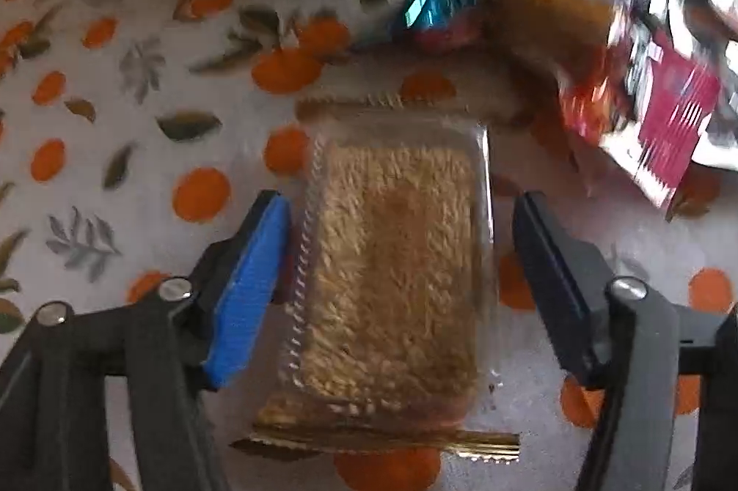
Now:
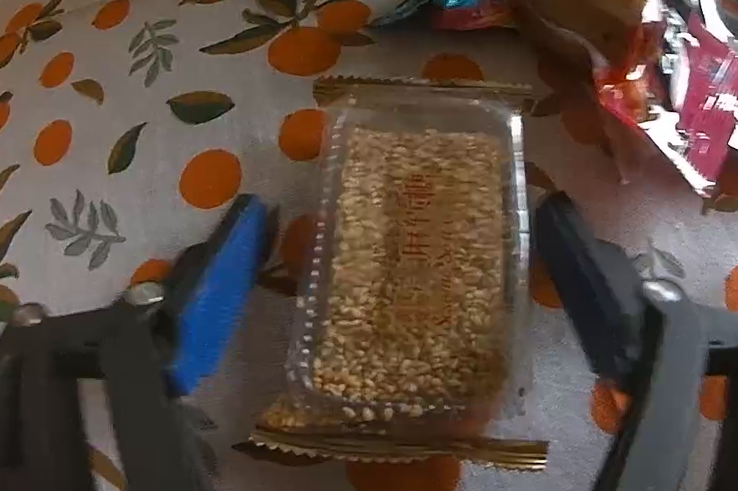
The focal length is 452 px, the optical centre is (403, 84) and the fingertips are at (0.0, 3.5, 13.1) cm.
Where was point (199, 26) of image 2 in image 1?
[185, 46]
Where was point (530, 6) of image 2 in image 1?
[499, 27]
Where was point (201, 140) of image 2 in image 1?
[191, 158]
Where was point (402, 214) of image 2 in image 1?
[380, 227]
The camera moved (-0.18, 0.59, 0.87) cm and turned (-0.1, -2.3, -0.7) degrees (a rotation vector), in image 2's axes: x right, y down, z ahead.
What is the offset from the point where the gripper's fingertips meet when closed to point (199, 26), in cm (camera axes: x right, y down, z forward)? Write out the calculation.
Same point in image 1: (185, 46)
Lens distortion: large, but it mostly cancels out here
Corrected for the turn = (185, 46) rotated by (0.1, 2.3, 0.7) degrees = (207, 43)
Shift in y = 43 - 26 = 17 px
Pixels from centre = 43 - 84 = -41 px
Depth = (focal length * move down - pixels from centre * move ahead) / shift = (452 * 0.59 - (-41) * 0.87) / 17 = (266.68 - (-35.67)) / 17 = 302.35 / 17 = 17.8 cm
Right of the camera ~ -8.7 cm
Down from the camera ~ -2.5 cm
From the fingertips = (right, down, depth) - fingertips = (-8.7, -2.5, 17.8) - (0.0, 3.5, 13.1) = (-8.7, -6.0, 4.7) cm
Between the fingers? no
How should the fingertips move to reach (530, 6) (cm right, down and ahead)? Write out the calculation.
Same point in image 1: (499, 27)
Lens distortion: too large to triangulate
Estimated depth ~ 13.7 cm
Right of the camera ~ 4.0 cm
Down from the camera ~ -2.5 cm
From the fingertips = (right, down, depth) - fingertips = (4.0, -2.5, 13.7) - (0.0, 3.5, 13.1) = (4.0, -6.0, 0.6) cm
Between the fingers? no
